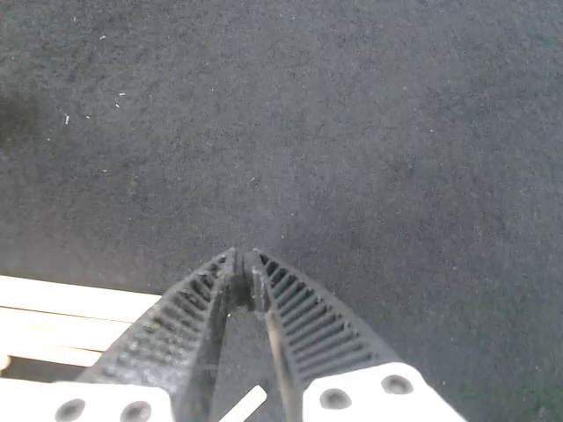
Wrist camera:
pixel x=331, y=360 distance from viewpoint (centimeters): 8.7
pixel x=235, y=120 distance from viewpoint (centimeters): 17.5
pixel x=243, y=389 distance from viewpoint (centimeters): 15.2
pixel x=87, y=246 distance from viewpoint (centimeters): 16.4
